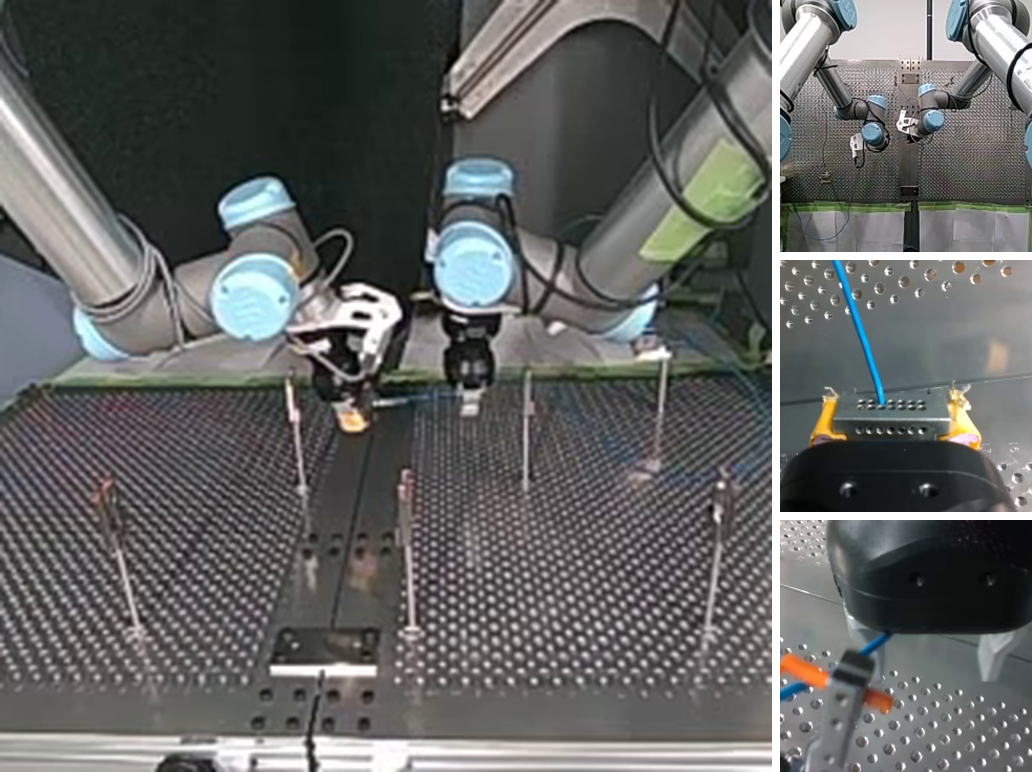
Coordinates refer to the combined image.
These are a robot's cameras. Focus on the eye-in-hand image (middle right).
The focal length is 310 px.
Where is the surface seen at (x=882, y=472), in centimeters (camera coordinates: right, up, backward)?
(-0.6, -2.1, -7.7)

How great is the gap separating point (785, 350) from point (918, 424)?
208 mm

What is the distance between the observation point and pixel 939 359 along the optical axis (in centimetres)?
24.1

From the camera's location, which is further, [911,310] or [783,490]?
[911,310]

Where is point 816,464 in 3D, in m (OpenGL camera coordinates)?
(-0.023, -0.020, -0.080)

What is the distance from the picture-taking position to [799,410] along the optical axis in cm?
29.4

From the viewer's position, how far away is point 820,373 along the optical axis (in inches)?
10.89

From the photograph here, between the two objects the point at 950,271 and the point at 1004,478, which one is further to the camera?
the point at 1004,478

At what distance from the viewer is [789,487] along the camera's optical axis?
0.244ft

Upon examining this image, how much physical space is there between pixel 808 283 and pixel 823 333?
0.137 feet

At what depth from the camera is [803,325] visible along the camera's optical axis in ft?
0.882

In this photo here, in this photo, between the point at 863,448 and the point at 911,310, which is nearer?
the point at 863,448

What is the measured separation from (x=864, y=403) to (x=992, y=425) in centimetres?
14.6

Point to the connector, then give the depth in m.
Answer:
[889,410], 0.117 m

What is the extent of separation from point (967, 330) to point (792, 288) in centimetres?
15.3

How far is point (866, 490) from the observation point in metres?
0.072

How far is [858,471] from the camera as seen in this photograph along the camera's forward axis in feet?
0.254

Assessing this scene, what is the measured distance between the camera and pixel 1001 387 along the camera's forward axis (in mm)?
232
